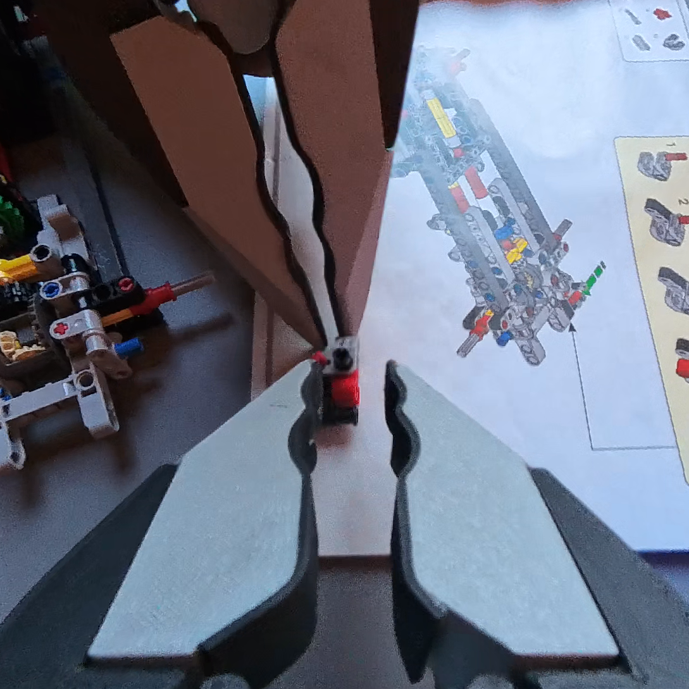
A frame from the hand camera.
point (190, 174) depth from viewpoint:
15 cm
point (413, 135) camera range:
23 cm
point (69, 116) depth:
24 cm
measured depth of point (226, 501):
8 cm
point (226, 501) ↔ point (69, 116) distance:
22 cm
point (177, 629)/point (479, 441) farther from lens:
point (479, 441)
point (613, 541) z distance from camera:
8 cm
